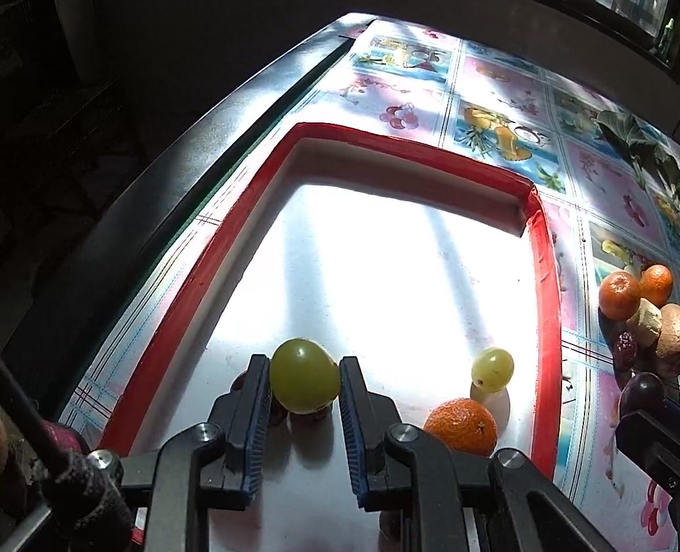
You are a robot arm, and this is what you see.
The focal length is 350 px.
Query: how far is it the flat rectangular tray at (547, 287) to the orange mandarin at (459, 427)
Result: The flat rectangular tray at (547, 287) and the orange mandarin at (459, 427) sit about 0.114 m from each other.
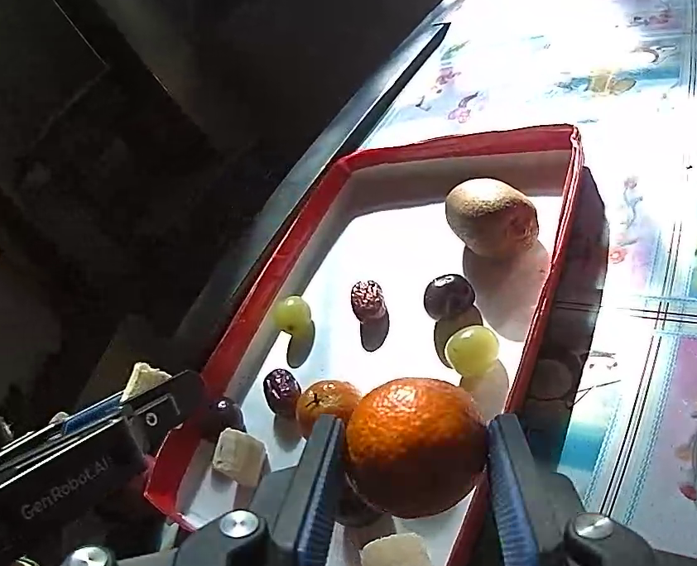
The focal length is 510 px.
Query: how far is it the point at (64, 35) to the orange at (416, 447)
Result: The point at (64, 35) and the orange at (416, 447) sit about 2.012 m from each other.
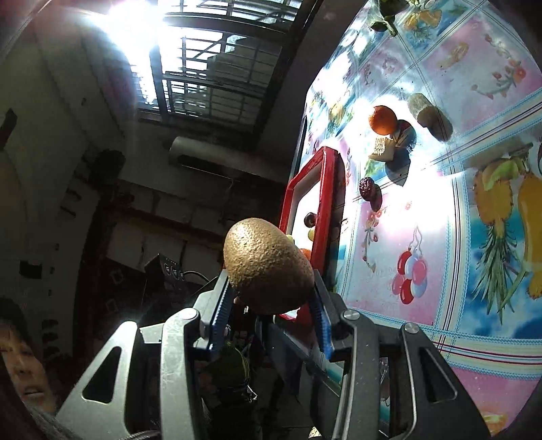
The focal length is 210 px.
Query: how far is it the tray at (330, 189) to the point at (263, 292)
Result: The tray at (330, 189) and the point at (263, 292) sit about 0.258 m from each other.
